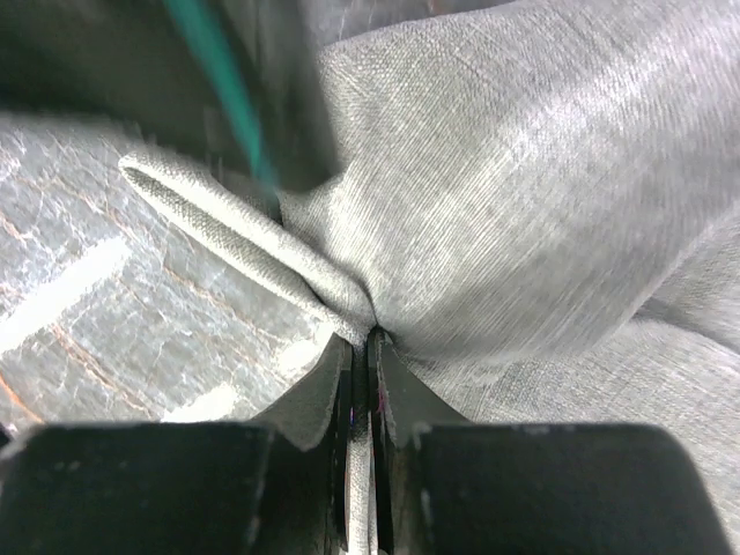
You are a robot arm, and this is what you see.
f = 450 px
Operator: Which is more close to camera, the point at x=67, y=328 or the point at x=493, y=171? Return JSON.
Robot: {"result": "point at x=493, y=171"}
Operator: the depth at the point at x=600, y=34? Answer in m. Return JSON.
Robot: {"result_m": 0.118}
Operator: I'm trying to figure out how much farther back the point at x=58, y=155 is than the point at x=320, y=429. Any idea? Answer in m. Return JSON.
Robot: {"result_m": 0.089}
